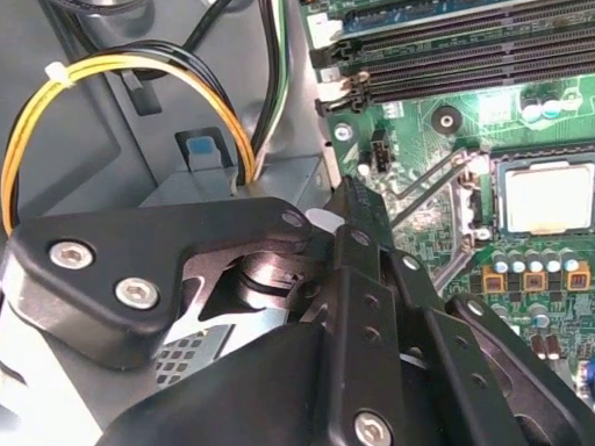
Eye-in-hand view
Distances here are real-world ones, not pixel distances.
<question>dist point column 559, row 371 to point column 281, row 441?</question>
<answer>8.9 inches</answer>
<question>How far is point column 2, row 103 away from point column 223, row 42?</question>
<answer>3.6 inches</answer>
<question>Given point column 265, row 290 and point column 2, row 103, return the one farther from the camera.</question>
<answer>Point column 2, row 103</answer>
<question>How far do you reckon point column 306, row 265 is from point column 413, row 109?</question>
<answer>4.1 inches</answer>
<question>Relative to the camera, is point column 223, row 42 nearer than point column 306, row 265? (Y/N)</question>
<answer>N</answer>
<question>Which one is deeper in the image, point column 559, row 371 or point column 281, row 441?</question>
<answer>Point column 559, row 371</answer>
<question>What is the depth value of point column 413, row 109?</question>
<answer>7.4 inches</answer>
